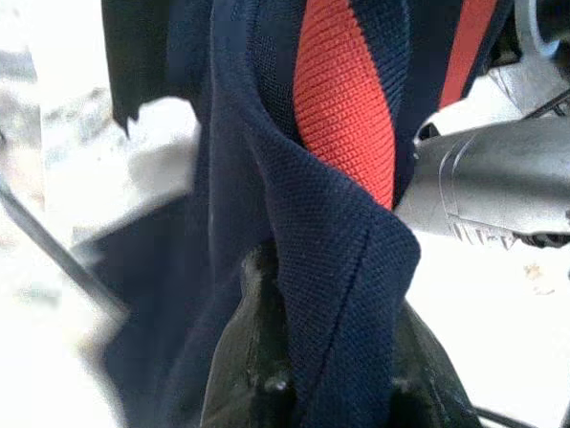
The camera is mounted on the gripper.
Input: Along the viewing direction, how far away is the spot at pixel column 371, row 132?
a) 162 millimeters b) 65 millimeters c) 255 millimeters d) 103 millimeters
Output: b
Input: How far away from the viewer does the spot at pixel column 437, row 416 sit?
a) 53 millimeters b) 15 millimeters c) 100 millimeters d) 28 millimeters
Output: a
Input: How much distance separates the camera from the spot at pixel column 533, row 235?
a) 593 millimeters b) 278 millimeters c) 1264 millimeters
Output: b
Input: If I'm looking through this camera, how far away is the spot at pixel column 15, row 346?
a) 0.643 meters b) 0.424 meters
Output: a
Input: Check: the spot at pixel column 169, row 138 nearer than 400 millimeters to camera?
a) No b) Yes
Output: a
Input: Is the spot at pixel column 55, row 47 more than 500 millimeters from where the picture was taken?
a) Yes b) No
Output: a
